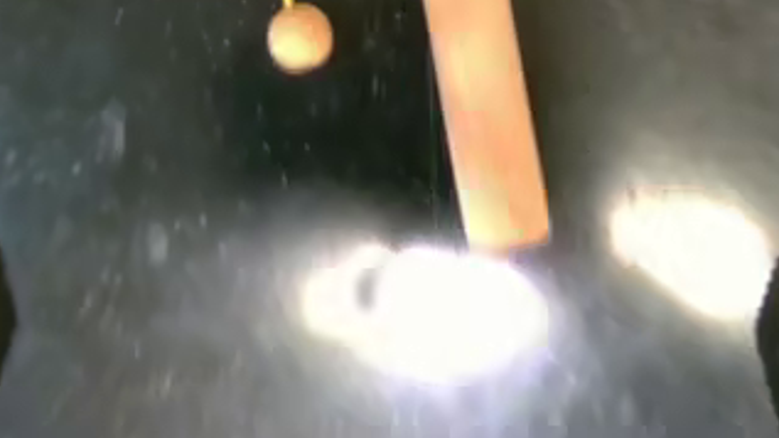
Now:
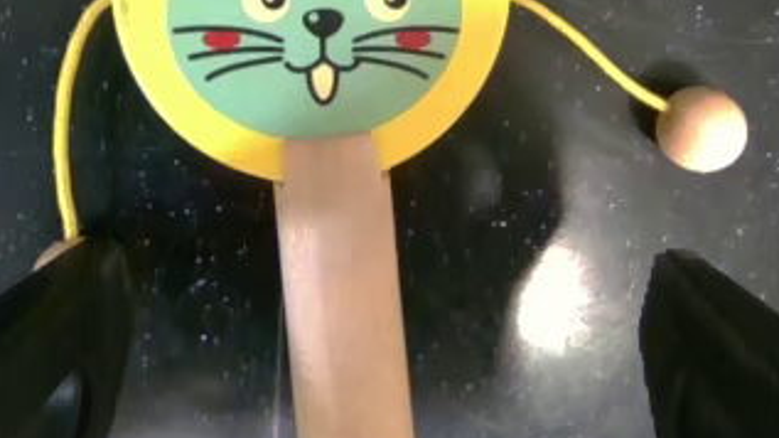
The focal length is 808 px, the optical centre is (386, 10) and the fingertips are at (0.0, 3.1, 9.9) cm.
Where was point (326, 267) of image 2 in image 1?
out of view
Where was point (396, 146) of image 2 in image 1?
out of view
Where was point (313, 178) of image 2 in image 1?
out of view
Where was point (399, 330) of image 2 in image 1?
[514, 48]
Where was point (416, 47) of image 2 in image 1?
out of view
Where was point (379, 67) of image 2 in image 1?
out of view
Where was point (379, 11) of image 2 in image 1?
out of view
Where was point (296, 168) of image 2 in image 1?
out of view
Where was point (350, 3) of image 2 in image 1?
out of view
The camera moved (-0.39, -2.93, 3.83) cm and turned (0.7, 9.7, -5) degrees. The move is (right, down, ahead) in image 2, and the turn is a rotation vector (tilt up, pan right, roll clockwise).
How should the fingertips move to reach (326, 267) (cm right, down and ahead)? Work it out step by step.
In image 1: out of view, so can't triangulate
Depth ~ 8.8 cm
Right of the camera = (x - centre x) * depth / focal length = (326 - 386) * 8.8 / 808 = -0.7 cm
Down from the camera = (y - centre y) * depth / focal length = (267 - 10) * 8.8 / 808 = 2.8 cm
Offset = (right, down, depth) - fingertips = (-0.7, 2.8, 8.8) - (0.0, 3.1, 9.9) = (-0.7, -0.3, -1.1) cm
If I closed now, would that point be between the fingertips? yes
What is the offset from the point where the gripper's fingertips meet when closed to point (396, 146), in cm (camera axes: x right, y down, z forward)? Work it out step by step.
In image 1: out of view, so can't triangulate
Depth ~ 9.1 cm
Right of the camera = (x - centre x) * depth / focal length = (396 - 386) * 9.1 / 808 = 0.1 cm
Down from the camera = (y - centre y) * depth / focal length = (146 - 10) * 9.1 / 808 = 1.5 cm
Offset = (right, down, depth) - fingertips = (0.1, 1.5, 9.1) - (0.0, 3.1, 9.9) = (0.1, -1.6, -0.8) cm
If I closed now, would that point be between the fingertips? maybe
